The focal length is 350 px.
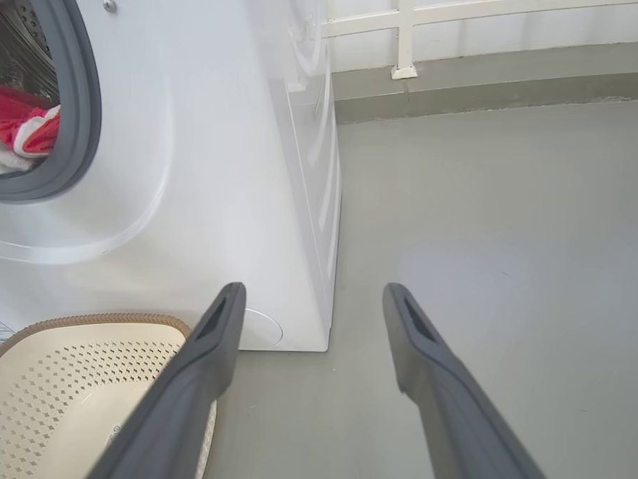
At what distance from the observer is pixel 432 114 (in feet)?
2.682

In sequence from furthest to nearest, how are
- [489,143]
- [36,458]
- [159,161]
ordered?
[489,143] > [36,458] > [159,161]

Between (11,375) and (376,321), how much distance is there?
460mm

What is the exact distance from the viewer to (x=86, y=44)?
0.217 m

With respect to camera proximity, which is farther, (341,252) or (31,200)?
(341,252)

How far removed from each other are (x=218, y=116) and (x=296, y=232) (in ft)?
0.369

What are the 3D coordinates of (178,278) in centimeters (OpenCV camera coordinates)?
(-14.7, 4.1, 35.4)

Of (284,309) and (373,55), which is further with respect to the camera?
(373,55)

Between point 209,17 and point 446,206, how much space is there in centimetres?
51.8

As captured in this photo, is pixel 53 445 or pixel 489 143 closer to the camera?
pixel 53 445

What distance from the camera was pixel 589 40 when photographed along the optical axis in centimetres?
86.3

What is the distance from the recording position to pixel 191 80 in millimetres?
211

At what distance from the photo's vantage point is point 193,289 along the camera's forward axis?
36.4 cm

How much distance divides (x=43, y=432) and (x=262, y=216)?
42.2cm

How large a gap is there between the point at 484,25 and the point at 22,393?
1134 mm

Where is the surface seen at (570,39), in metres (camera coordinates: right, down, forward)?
(0.629, -0.501, 0.862)

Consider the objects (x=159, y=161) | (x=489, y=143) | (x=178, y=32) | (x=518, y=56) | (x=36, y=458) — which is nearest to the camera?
(x=178, y=32)

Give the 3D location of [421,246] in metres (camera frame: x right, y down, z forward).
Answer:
(0.163, 0.012, 0.560)

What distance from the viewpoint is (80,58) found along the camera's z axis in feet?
0.730

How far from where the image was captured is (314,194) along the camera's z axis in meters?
0.342

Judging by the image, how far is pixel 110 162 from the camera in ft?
0.923

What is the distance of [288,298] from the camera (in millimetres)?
359

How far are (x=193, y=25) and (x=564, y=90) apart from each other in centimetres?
87.1
